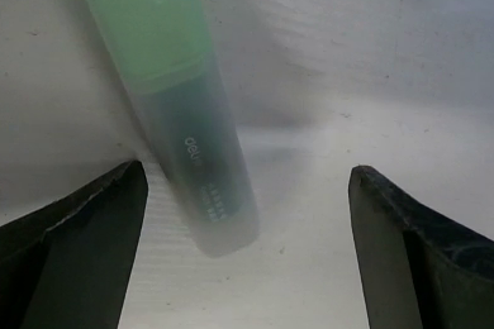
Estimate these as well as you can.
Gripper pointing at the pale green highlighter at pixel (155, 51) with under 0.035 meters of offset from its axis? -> no
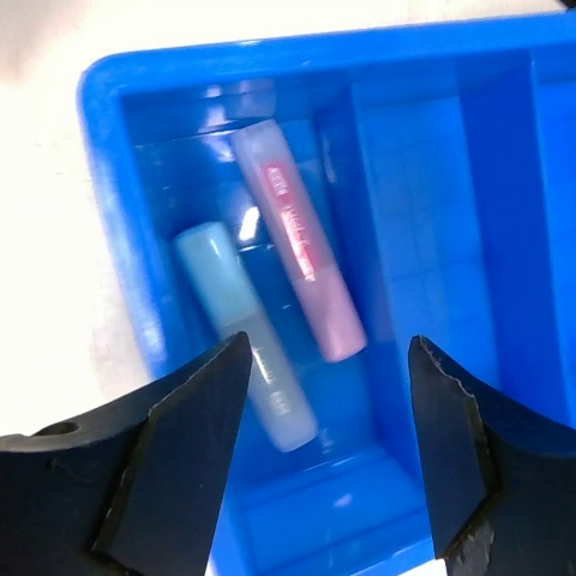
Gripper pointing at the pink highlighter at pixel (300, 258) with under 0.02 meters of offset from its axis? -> no
